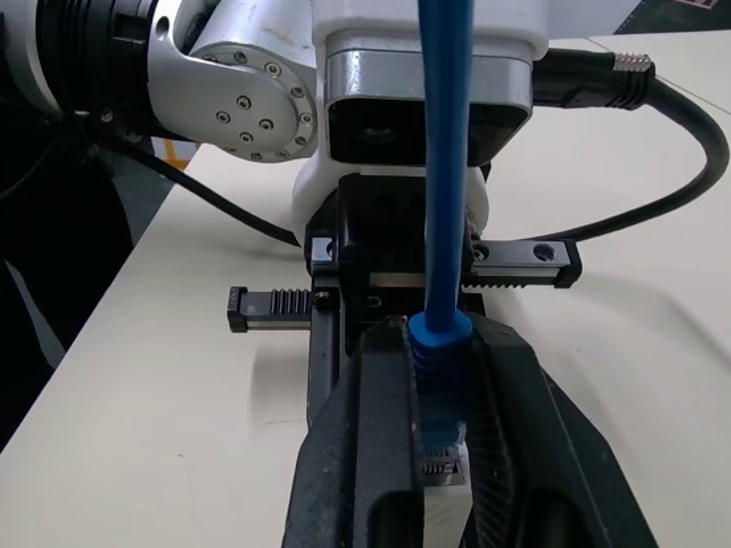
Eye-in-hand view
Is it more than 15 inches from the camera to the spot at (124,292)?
Nope
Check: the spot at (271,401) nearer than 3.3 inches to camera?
Nope
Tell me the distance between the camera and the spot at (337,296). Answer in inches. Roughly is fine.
It's roughly 6 inches from the lens.
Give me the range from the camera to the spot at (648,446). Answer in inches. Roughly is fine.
Maybe 7 inches.
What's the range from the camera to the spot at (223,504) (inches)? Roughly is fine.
Approximately 6 inches.
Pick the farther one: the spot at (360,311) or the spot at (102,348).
The spot at (102,348) is more distant.
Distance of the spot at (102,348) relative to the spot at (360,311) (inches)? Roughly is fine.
Roughly 5 inches in a straight line.
